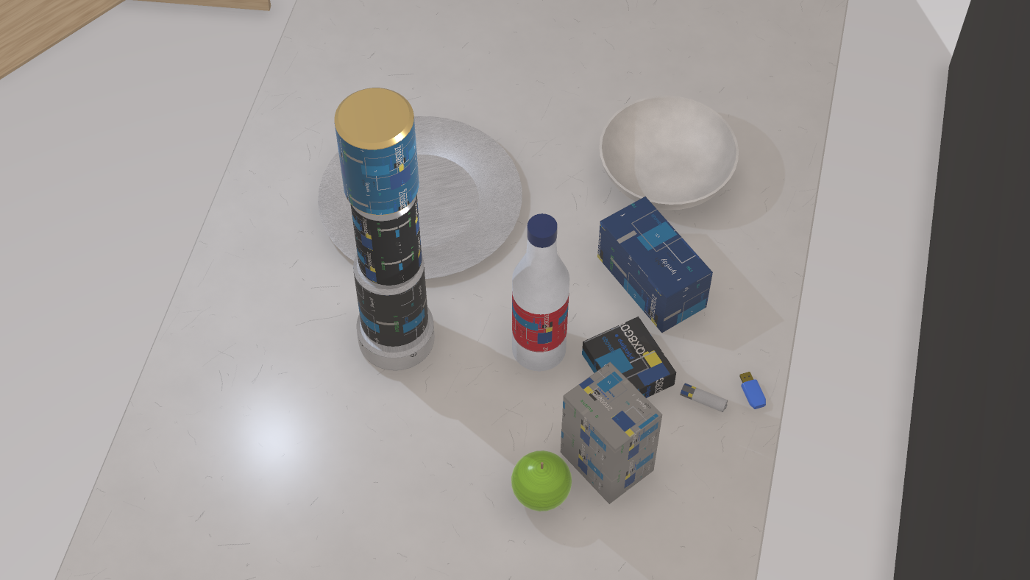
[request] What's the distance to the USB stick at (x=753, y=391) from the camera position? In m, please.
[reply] 1.77
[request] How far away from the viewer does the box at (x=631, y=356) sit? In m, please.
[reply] 1.77
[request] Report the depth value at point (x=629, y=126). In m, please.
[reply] 1.95
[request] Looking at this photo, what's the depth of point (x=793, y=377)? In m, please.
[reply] 2.71
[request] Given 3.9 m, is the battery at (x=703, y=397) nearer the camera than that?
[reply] Yes.
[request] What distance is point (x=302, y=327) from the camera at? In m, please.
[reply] 1.82
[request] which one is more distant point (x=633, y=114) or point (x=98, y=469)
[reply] point (x=98, y=469)
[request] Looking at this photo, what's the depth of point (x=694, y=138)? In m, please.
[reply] 1.96
